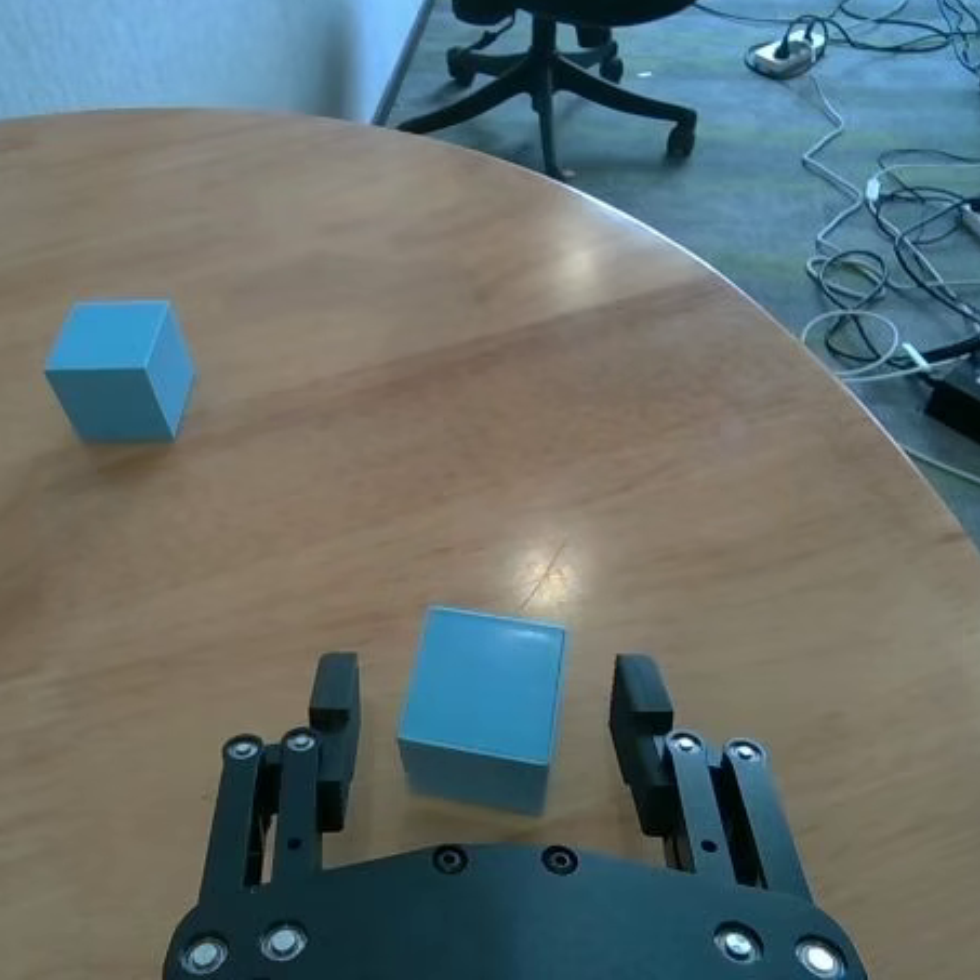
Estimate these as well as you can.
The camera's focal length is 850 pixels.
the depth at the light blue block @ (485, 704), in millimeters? Close to 165 mm.
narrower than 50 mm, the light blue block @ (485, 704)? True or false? True.
